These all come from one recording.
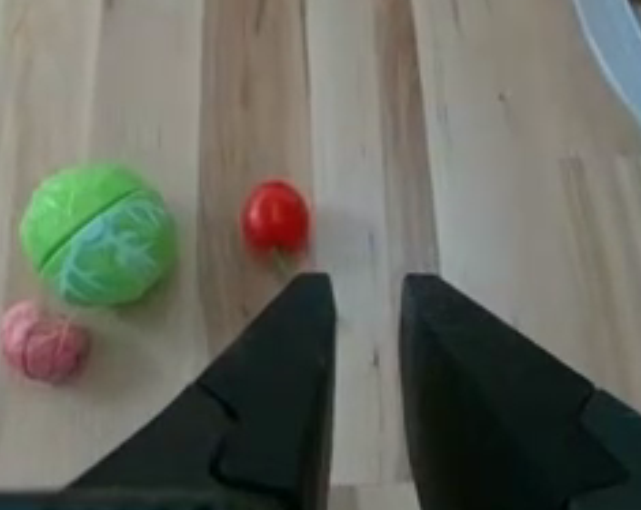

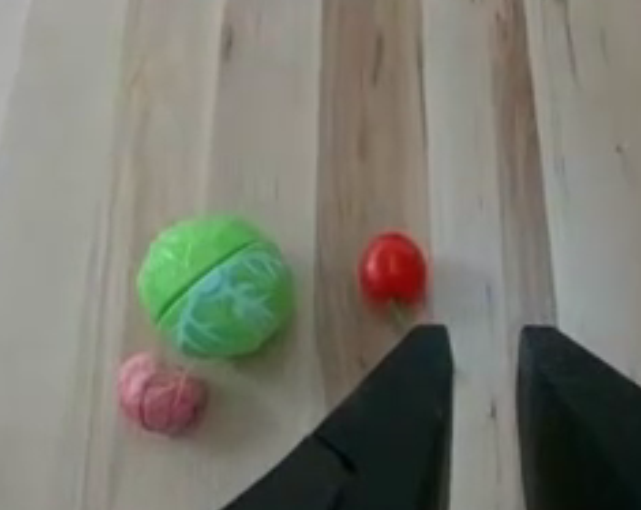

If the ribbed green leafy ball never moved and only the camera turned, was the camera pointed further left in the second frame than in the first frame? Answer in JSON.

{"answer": "yes"}

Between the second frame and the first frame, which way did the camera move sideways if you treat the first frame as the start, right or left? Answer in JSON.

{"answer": "left"}

